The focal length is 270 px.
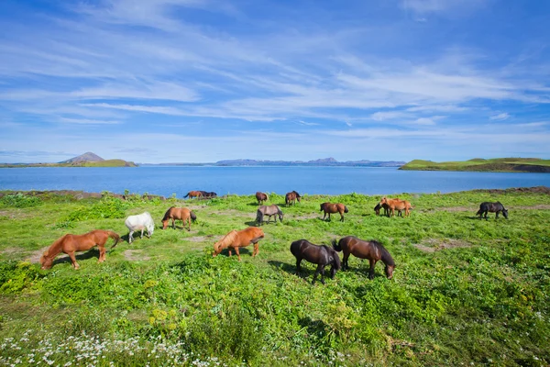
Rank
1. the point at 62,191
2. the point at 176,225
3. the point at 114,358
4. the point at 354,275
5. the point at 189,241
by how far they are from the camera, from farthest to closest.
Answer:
the point at 62,191 > the point at 176,225 > the point at 189,241 > the point at 354,275 > the point at 114,358

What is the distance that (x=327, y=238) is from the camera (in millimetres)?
16609

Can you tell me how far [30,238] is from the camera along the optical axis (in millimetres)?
16016

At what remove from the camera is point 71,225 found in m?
18.5

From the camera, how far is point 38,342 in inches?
240

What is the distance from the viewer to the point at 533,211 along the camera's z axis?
82.6 ft

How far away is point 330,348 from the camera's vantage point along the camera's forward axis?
261 inches

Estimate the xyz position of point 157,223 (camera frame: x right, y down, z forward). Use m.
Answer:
(-8.73, 2.96, 20.30)

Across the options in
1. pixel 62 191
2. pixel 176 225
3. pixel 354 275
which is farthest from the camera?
pixel 62 191

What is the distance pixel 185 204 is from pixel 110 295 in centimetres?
2275

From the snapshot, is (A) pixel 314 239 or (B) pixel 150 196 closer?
(A) pixel 314 239

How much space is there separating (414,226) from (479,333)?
1263 cm

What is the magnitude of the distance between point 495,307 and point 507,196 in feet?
125

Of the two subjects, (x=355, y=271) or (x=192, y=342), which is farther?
(x=355, y=271)

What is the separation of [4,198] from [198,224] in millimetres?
24901

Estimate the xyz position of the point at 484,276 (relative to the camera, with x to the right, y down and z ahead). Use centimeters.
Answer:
(824, 366, 1077)

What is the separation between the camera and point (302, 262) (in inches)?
486

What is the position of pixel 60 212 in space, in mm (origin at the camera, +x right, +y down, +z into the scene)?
(-18841, 2531, 24000)

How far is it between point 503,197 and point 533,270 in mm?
31151

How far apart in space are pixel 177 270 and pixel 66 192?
115 feet

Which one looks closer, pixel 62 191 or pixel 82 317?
pixel 82 317

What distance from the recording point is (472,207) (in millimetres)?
28953

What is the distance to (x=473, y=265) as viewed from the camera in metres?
11.9
